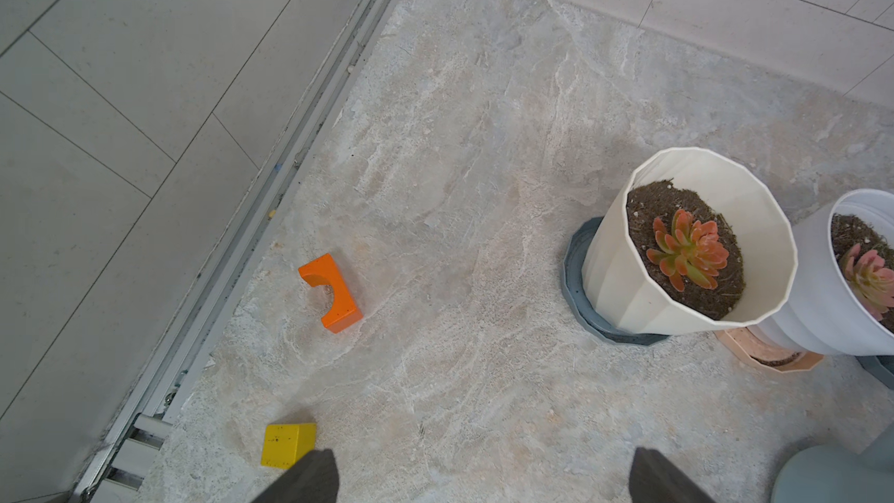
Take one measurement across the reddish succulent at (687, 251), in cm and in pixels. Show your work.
Actual size ≈ 5.5 cm
Opposite edges: (679, 291), (695, 221)
Size in pixels = sqrt((695 - 679)^2 + (291 - 221)^2) = 72 px
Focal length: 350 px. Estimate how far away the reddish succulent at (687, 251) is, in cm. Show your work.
Distance from the camera = focal length * actual size / size in pixels = 350 * 5.5 / 72 = 26.7 cm
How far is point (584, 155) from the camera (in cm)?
42.1
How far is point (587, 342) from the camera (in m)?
0.351
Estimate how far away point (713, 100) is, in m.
0.474
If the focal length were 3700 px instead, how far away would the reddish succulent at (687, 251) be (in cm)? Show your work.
Distance from the camera = focal length * actual size / size in pixels = 3700 * 5.5 / 72 = 282.6 cm
